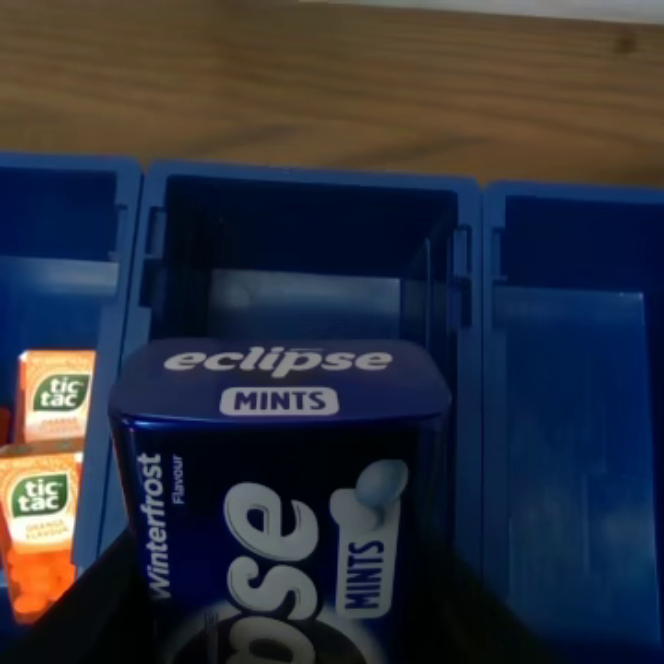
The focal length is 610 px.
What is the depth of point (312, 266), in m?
0.24
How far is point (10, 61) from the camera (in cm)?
27.7
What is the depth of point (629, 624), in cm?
22.6
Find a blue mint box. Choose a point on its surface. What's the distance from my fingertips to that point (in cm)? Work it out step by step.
Where the fingertips would meet: at (297, 523), depth ≈ 9.9 cm
Blue mint box: at (275, 434), depth ≈ 6.6 cm
Forward = object depth - fingertip depth = 6.6 - 9.9 = -3.3 cm
Right of the fingertips ≈ -0.2 cm
Down from the fingertips ≈ -2.0 cm
Total distance = √(forward² + right² + down²) = √((-3.3)² + (-0.2)² + (-2.0)²) = 3.9 cm
